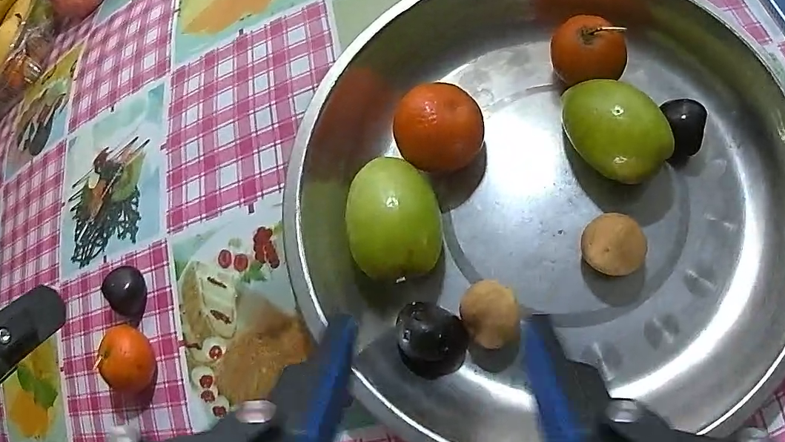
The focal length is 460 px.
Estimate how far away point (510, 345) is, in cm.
17.9
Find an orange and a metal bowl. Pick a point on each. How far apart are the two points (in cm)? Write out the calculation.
Orange: at (439, 119), depth ≈ 18.1 cm
Metal bowl: at (698, 334), depth ≈ 16.2 cm
Offset across the image ≈ 13.9 cm
Depth offset = 18.1 - 16.2 = 1.9 cm
Straight-line distance = √(offset across the image² + depth offset²) = √(13.9² + 1.9²) = 14.0 cm
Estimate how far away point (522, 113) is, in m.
0.210
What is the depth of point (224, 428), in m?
0.069
